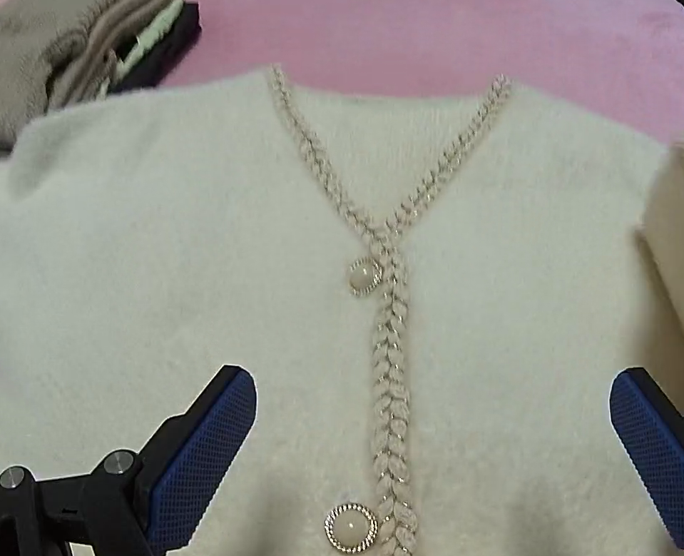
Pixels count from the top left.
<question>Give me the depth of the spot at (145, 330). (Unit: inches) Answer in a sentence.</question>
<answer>In camera coordinates, the spot at (145, 330) has a depth of 8.0 inches.</answer>
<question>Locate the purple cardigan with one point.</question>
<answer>I can't answer that: there isn't a purple cardigan in the photo.</answer>
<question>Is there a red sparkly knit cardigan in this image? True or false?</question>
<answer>false</answer>
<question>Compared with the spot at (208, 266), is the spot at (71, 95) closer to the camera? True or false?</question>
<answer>false</answer>
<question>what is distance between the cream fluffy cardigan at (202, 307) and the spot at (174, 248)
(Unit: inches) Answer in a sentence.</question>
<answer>The segment joining the cream fluffy cardigan at (202, 307) and the spot at (174, 248) has a length of 1.7 inches.</answer>
